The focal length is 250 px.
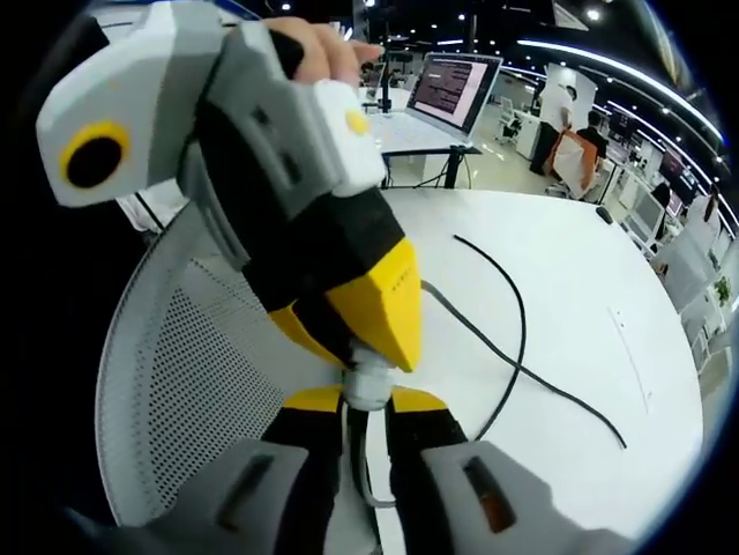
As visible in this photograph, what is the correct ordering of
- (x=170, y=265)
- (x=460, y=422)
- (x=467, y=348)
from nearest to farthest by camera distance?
1. (x=170, y=265)
2. (x=460, y=422)
3. (x=467, y=348)

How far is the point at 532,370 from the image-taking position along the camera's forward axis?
287 millimetres

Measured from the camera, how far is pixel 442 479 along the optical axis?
0.04 m

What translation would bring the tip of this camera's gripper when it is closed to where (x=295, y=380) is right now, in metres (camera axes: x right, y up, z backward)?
(-0.096, -0.063, -0.149)

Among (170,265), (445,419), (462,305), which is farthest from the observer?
(462,305)

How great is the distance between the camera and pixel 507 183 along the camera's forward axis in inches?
98.23

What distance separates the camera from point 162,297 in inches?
4.97

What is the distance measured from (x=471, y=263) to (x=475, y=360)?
19.4 cm

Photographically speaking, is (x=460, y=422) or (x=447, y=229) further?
(x=447, y=229)

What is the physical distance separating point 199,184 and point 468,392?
336mm

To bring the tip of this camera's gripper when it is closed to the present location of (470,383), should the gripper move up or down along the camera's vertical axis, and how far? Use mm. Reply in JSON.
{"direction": "down", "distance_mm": 75}

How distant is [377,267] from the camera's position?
6.3 cm

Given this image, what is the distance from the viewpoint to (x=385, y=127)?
54.3 centimetres

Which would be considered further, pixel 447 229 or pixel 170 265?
pixel 447 229

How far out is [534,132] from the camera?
284.2 cm

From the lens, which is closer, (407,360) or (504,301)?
(407,360)

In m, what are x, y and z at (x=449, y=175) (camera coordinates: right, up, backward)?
(0.261, 0.342, -0.713)

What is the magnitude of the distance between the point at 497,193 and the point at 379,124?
39.5cm

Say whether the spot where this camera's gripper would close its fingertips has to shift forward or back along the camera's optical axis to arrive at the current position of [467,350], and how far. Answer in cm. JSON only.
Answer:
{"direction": "forward", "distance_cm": 19.0}

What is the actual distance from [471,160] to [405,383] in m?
3.46

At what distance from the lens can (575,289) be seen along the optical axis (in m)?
0.39

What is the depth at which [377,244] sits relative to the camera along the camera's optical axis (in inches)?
2.50

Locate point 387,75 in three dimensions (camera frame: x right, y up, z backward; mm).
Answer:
(94, 1082, -953)

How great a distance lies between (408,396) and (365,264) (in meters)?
0.06

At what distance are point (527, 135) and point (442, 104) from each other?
13.457 ft

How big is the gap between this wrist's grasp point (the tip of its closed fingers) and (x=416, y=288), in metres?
0.08

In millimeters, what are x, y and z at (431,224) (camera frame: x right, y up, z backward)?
(132, 119, -502)
